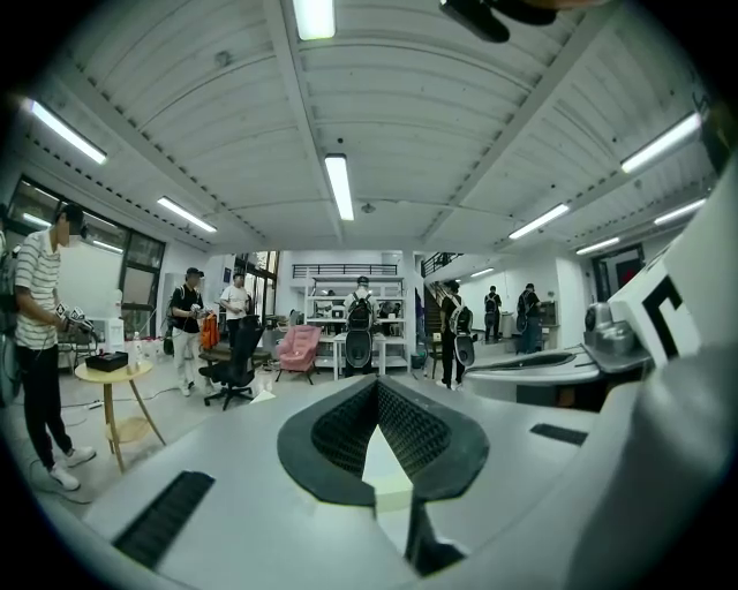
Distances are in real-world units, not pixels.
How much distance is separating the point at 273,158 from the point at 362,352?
2.42m

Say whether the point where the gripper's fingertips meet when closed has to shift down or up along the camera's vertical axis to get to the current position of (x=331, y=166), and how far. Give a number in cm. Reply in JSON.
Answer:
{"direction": "up", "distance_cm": 120.3}

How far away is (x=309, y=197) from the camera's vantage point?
2196 mm

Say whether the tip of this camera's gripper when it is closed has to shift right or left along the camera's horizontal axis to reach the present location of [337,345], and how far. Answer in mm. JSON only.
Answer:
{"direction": "left", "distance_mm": 602}

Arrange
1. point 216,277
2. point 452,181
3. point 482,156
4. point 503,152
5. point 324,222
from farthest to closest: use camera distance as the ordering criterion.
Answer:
1. point 216,277
2. point 324,222
3. point 452,181
4. point 482,156
5. point 503,152

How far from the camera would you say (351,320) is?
2.05 m

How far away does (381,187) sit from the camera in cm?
206.7

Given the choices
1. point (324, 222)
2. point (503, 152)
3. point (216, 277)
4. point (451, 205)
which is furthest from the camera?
point (216, 277)

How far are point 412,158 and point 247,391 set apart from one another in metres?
3.39

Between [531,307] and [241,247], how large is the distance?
269.10 inches

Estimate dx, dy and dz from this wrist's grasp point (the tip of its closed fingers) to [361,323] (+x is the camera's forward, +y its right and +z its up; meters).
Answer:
(1.934, -0.204, -0.275)

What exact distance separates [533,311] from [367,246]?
4.13 m

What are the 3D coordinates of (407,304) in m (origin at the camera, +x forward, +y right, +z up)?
(3.452, 0.596, -0.182)

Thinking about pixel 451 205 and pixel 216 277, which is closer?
pixel 451 205

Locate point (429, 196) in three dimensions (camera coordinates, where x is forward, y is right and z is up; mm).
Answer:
(2228, 734, 1421)

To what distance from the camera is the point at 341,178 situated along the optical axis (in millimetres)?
1464

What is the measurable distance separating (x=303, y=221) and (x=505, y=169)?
124.72 inches

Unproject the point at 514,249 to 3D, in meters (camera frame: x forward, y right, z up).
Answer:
(3.798, 3.593, 1.222)

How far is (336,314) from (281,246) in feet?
6.62

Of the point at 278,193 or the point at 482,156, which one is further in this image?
the point at 278,193

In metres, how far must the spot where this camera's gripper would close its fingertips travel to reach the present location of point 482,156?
2.31

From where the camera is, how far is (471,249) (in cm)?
378.6

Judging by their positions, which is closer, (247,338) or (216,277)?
(247,338)

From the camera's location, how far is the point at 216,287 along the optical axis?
3562 millimetres

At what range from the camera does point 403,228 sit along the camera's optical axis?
10.664ft

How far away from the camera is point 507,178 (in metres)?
1.64

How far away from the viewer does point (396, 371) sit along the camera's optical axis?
3.07 metres
